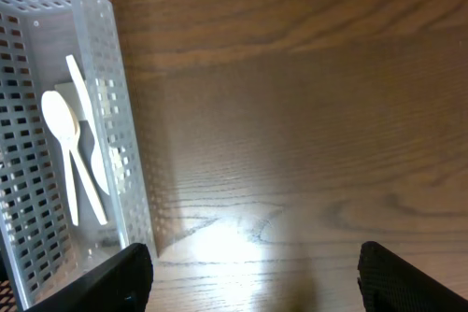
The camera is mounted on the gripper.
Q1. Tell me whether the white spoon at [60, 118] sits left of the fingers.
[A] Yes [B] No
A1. A

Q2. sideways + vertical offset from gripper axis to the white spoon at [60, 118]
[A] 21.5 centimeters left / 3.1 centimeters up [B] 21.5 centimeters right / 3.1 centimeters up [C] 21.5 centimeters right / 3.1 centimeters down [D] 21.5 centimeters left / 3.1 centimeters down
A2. D

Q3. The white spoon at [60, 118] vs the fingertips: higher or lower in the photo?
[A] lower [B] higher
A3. B

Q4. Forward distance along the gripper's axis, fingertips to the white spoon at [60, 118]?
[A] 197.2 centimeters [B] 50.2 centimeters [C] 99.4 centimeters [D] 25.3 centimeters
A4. D

